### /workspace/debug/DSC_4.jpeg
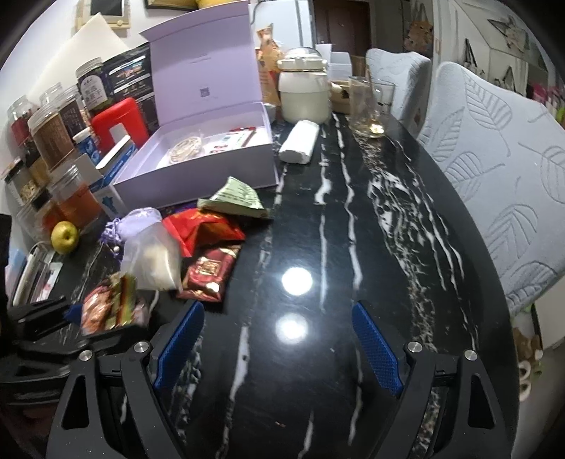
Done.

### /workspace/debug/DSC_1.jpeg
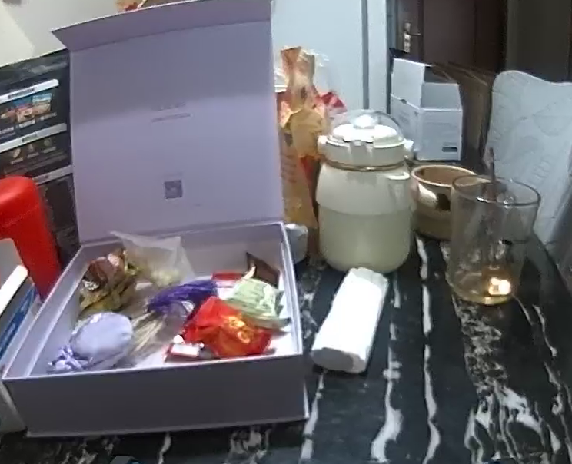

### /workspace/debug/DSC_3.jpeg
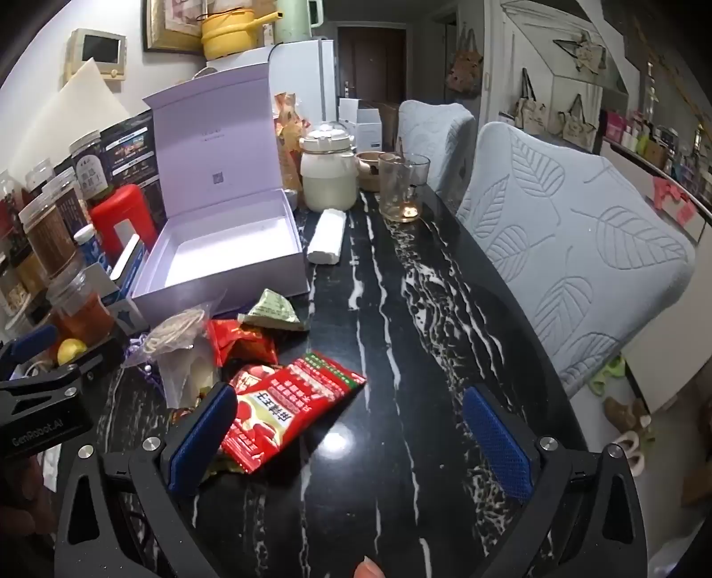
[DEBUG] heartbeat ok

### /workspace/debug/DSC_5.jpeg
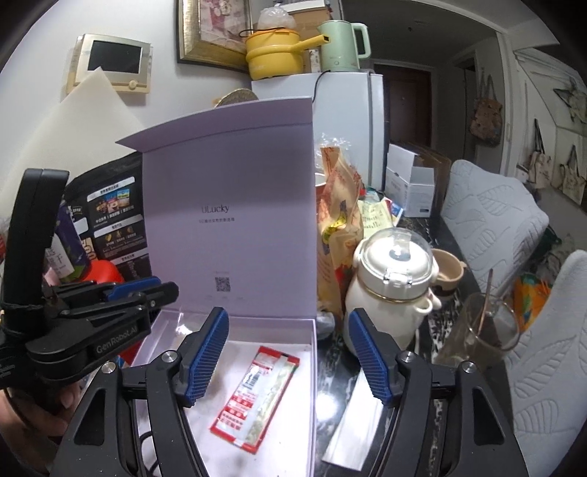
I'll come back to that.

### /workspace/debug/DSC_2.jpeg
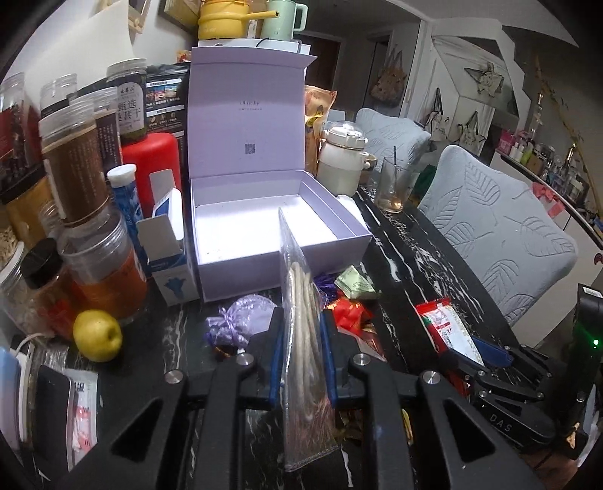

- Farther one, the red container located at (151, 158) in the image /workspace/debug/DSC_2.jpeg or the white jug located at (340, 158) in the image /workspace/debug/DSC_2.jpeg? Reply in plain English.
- Farther: the white jug
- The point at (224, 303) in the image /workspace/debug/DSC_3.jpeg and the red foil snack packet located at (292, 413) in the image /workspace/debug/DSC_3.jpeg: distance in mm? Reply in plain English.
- Best guess: 177 millimeters.
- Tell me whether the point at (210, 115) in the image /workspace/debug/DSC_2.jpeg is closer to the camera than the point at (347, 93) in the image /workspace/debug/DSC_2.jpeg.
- yes
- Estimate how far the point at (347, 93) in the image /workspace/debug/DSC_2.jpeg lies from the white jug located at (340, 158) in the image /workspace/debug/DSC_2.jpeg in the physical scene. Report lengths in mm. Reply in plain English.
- Looks like 3366 millimeters.
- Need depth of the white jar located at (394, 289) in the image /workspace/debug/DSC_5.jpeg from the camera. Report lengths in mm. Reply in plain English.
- Depth: 186 millimeters.
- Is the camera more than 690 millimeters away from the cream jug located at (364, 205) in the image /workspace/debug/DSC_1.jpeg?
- no
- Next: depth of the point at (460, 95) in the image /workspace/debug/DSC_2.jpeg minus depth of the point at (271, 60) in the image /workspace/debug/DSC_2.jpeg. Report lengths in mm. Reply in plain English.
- The point at (460, 95) in the image /workspace/debug/DSC_2.jpeg is farther by 1154 millimeters.
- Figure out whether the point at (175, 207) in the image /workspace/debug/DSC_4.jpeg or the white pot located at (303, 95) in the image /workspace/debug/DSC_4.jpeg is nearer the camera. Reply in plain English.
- the point at (175, 207) in the image /workspace/debug/DSC_4.jpeg
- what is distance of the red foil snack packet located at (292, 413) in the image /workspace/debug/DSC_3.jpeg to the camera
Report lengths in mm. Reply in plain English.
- It's about 186 millimeters away.
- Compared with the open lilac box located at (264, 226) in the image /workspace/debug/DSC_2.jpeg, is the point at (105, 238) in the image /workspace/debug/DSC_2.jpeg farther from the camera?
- no
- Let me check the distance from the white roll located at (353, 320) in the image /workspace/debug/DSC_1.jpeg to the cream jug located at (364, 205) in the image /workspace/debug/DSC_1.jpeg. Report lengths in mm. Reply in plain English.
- ~116 millimeters
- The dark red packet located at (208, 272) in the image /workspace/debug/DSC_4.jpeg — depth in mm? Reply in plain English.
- Approximately 179 millimeters.
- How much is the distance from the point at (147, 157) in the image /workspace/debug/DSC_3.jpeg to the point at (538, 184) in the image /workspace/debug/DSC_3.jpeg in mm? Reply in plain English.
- They're about 672 millimeters apart.
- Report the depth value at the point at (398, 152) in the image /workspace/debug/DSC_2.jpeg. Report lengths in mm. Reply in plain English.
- Its depth is about 666 millimeters.
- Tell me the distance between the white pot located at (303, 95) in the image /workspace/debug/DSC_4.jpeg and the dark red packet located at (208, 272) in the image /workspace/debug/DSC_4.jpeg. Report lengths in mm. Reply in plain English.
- Roughly 343 millimeters in a straight line.
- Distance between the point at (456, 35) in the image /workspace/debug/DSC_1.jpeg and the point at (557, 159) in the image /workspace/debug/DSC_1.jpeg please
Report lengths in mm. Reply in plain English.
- 3417 millimeters
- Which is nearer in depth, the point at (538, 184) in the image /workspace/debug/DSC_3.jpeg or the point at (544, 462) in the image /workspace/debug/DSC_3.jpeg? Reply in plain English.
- It's the point at (544, 462) in the image /workspace/debug/DSC_3.jpeg.
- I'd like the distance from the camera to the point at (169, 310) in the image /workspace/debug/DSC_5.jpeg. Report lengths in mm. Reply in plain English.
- That's 282 millimeters.
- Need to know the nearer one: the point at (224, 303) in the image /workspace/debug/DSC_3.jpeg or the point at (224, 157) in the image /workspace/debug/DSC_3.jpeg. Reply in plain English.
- That would be the point at (224, 303) in the image /workspace/debug/DSC_3.jpeg.
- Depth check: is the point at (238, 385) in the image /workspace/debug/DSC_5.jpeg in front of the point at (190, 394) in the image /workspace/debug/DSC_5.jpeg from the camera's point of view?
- no
